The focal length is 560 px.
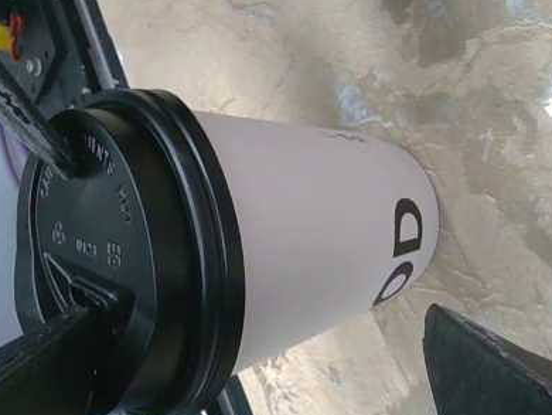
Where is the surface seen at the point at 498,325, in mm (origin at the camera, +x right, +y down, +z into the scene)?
(74, 39, 184)

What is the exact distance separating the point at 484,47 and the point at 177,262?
12.6 cm

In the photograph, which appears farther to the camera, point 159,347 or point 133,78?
point 133,78

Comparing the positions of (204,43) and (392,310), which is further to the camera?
(204,43)

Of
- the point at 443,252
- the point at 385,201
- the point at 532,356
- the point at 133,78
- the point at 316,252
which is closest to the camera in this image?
the point at 532,356

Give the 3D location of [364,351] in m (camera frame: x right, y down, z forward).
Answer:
(0.037, 0.060, 0.229)

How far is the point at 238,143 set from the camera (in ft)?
0.445

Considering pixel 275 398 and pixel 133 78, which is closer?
pixel 275 398

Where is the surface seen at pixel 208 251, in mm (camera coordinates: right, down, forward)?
(-14, 9, 117)

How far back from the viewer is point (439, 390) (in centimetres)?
13.4

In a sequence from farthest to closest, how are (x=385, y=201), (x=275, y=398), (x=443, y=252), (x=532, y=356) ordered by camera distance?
(x=275, y=398)
(x=443, y=252)
(x=385, y=201)
(x=532, y=356)

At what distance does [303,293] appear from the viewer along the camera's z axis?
5.56 inches

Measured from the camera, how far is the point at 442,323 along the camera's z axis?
13.3 centimetres

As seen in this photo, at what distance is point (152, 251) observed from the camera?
0.370ft

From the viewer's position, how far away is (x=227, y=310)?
118 millimetres

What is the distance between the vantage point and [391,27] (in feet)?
0.679

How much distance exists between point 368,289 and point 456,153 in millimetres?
59

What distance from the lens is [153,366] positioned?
0.384ft

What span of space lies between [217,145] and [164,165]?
0.047 ft

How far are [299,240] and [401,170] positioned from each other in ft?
0.204

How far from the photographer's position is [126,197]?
0.119 metres

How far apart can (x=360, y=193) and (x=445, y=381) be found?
0.057m

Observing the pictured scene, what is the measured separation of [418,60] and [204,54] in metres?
0.131
